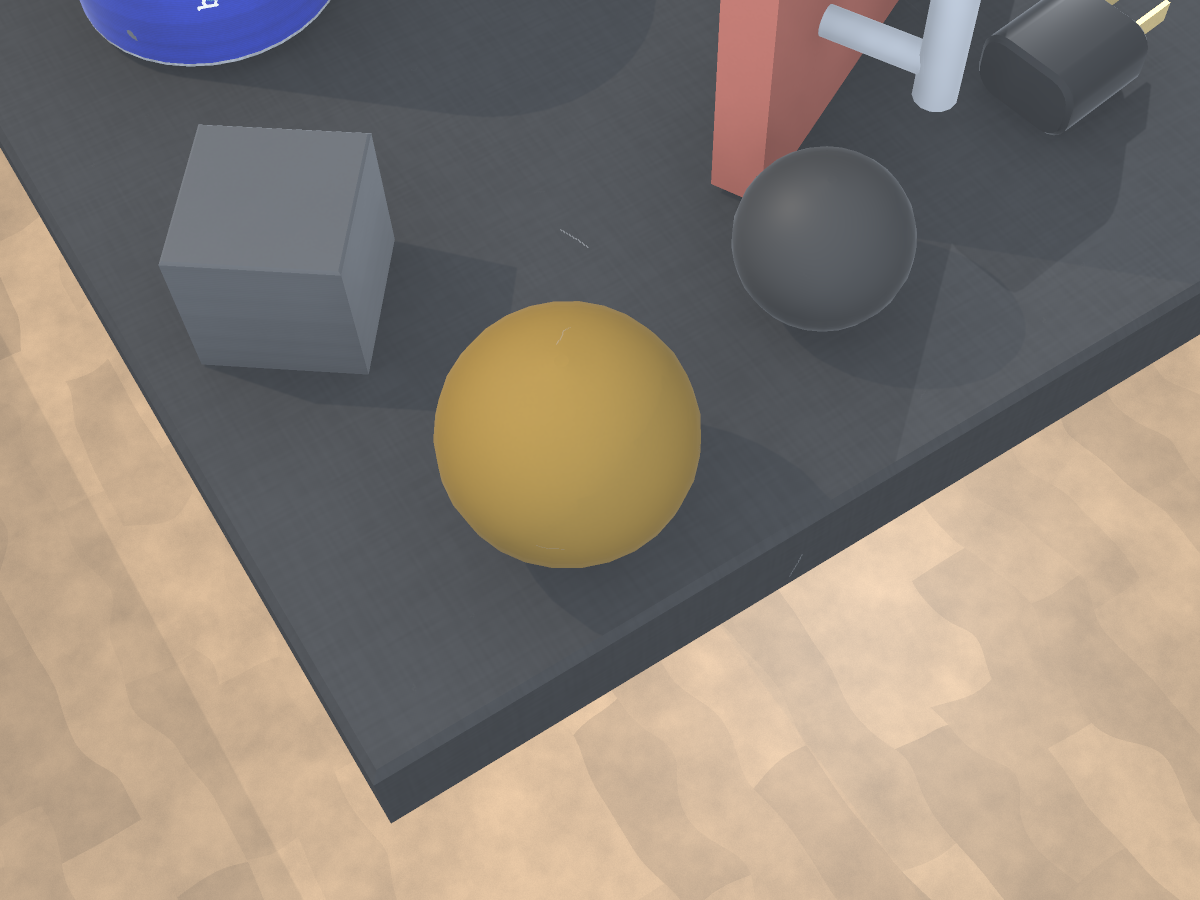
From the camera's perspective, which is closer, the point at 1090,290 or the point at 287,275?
the point at 287,275

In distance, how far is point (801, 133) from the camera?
1.339ft

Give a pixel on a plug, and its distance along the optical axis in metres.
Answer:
(1065,59), 0.402 metres

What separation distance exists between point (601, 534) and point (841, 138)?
150mm

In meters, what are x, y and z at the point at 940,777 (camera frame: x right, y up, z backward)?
(0.266, -0.256, -1.251)

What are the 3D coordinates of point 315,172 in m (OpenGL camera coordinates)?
(-0.065, 0.063, -0.363)

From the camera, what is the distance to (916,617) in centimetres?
132.0

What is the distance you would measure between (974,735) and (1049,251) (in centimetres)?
93.1

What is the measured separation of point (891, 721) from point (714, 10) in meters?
0.921

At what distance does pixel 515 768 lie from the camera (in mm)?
1264

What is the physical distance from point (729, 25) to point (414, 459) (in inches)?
4.79

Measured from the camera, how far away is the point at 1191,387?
4.677 ft

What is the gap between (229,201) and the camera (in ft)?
1.179

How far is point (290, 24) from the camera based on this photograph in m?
0.432

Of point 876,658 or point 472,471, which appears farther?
point 876,658

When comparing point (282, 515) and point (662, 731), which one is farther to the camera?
point (662, 731)

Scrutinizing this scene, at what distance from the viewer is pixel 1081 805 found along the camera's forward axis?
1236mm

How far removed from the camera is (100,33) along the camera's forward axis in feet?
1.435

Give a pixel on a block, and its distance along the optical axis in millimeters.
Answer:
[280,248], 352 millimeters
